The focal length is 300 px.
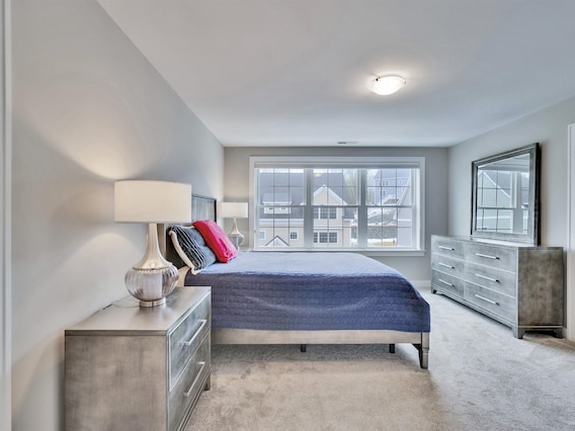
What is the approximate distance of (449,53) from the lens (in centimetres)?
207

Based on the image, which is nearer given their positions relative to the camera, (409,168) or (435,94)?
(435,94)

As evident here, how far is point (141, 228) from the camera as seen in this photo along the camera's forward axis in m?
2.12

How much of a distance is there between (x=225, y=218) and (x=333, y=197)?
1.84 metres

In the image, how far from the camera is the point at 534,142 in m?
3.39

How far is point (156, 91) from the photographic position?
2317mm

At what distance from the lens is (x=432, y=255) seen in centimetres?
464

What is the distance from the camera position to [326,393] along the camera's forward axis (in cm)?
204

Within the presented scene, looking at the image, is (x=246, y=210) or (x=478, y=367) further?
(x=246, y=210)

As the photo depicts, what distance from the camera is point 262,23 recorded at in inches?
68.6

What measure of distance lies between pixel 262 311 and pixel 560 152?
3.33 m

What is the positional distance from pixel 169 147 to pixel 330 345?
227 centimetres

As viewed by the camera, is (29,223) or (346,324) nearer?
(29,223)

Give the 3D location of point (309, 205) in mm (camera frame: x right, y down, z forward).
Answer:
(365, -162, 5116)

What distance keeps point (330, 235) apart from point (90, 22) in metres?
4.20

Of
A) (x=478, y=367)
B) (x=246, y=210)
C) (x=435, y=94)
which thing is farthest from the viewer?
(x=246, y=210)

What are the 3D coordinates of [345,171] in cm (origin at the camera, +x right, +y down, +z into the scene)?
(98, -74, 510)

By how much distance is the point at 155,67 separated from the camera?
2.26 m

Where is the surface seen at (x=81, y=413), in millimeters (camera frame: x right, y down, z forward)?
(-893, 858, 1309)

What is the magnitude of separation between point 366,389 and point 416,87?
2.43 metres

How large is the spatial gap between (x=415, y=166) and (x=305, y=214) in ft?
6.55

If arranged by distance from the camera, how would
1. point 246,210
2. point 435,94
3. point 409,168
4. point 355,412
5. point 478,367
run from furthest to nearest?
1. point 409,168
2. point 246,210
3. point 435,94
4. point 478,367
5. point 355,412

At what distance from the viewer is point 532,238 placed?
335 centimetres
